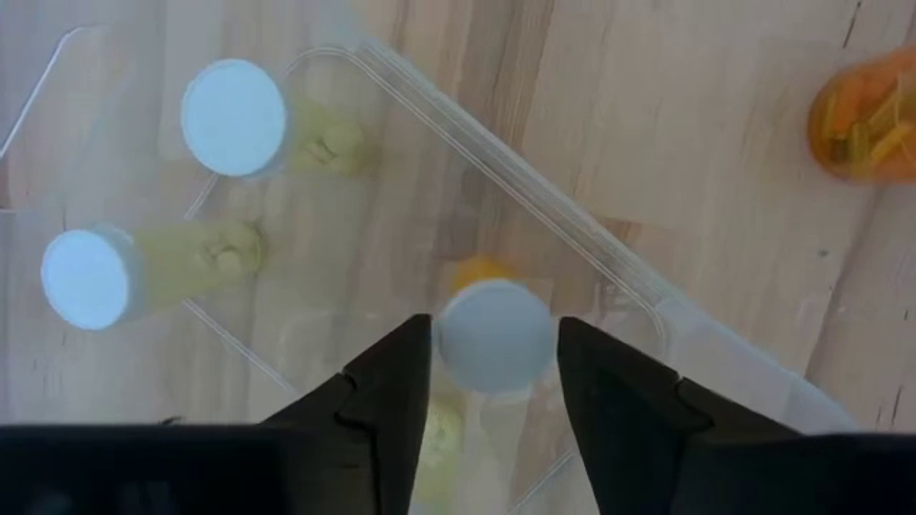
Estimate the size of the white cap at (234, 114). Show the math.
True size ≈ 2.6 cm
Opposite edges: (234, 59), (234, 176)
Apparent size = 176 − 59 = 117 px
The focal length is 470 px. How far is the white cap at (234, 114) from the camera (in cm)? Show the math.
Distance from the camera = focal length × true size / apparent size = 470 × 2.6 / 117 = 10.4 cm
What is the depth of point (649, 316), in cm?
16.7
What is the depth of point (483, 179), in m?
0.166
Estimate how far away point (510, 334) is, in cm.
10.3
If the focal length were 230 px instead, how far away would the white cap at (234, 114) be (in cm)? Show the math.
Distance from the camera = focal length × true size / apparent size = 230 × 2.6 / 117 = 5.1 cm
